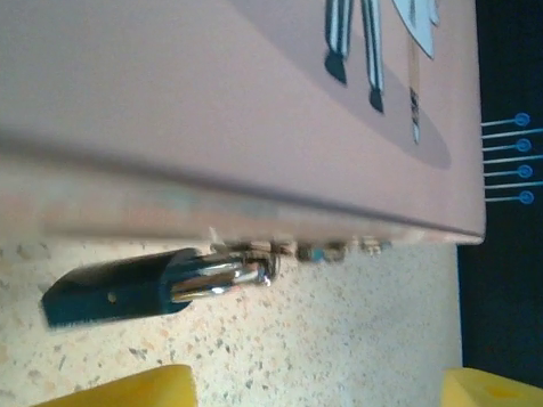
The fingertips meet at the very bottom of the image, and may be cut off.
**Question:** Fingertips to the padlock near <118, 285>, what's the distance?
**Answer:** 0.045 meters

